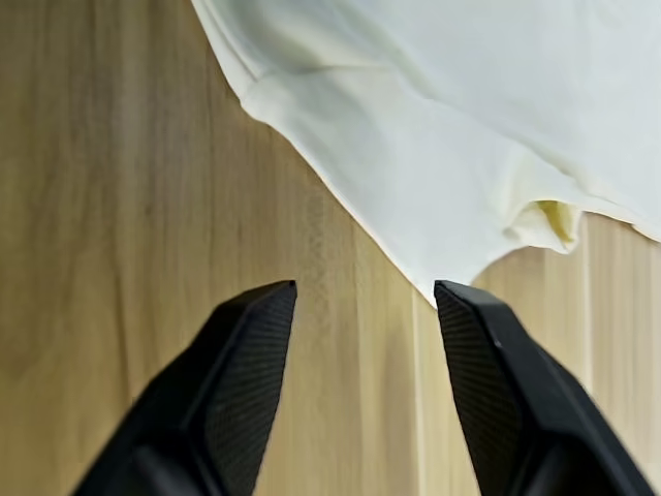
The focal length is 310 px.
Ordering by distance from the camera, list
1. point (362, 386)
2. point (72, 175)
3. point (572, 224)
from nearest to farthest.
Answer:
1. point (72, 175)
2. point (362, 386)
3. point (572, 224)

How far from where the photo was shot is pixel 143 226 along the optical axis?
104 mm

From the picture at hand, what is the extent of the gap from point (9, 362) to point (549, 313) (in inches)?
10.43

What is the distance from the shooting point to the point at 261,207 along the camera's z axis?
122 millimetres

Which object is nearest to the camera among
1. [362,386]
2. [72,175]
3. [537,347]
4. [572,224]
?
[537,347]

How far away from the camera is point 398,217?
0.491 ft

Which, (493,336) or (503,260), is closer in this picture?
(493,336)

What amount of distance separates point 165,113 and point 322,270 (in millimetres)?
80

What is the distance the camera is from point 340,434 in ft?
0.464

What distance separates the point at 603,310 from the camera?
0.248 meters

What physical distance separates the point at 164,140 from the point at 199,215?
27mm

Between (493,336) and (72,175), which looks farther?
(72,175)

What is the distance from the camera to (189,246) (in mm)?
110

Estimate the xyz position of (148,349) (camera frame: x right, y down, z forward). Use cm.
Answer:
(-6.4, 2.8, 10.6)

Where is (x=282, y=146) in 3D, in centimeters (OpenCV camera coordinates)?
(-2.2, -4.7, 12.3)

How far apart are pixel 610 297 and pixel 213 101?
0.312 meters

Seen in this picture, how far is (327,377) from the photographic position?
13.8cm

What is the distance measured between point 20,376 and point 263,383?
0.253 feet

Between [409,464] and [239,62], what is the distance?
194 mm

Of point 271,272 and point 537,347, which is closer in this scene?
point 537,347

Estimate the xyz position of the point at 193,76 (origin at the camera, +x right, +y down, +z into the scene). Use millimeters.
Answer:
(-50, -65, 108)

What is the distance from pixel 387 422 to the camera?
154mm

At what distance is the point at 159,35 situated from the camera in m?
0.103
